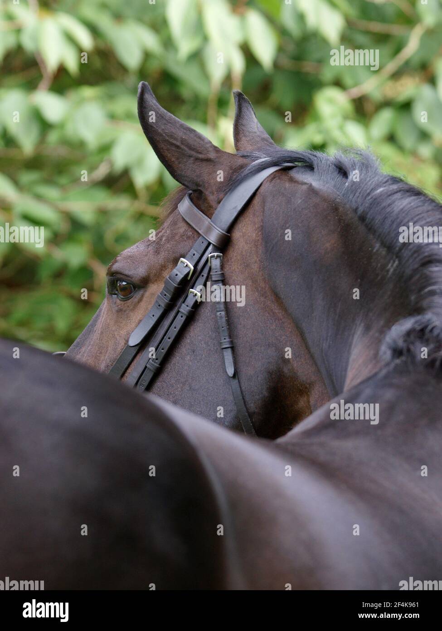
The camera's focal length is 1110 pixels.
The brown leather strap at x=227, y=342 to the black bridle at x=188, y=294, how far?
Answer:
9 cm.
